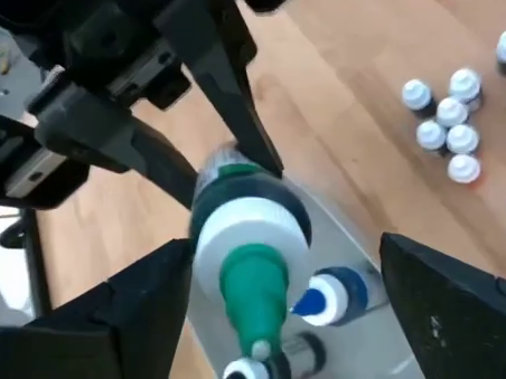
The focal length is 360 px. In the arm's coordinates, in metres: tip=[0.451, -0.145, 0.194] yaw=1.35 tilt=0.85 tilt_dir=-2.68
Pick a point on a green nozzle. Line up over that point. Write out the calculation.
Green nozzle: pixel (254, 271)
Spot straight below the gripper: (282, 244)
Gap right in the picture ≈ 0.014 m (as if seen from straight overhead; perspective puts the point's pixel left of the landing spot)
Gap up in the picture ≈ -0.008 m
Picture right, in the arm's axes = (cos(yaw), sin(yaw)) = (cos(1.35), sin(1.35)) = (0.219, 0.976)
Picture up, in the arm's axes = (-sin(yaw), cos(yaw)) = (-0.976, 0.219)
Move = gap right × picture right + gap up × picture up = 0.014 × (0.219, 0.976) + (-0.008) × (-0.976, 0.219) = (0.011, 0.012) m
Goal = tip + move = (0.451, -0.145) + (0.011, 0.012) = (0.462, -0.133) m
Distance to move = √(0.011² + 0.012²) = 0.016 m
Lined up to begin with (within 0.02 m)? 0.016 < 0.02, so yes
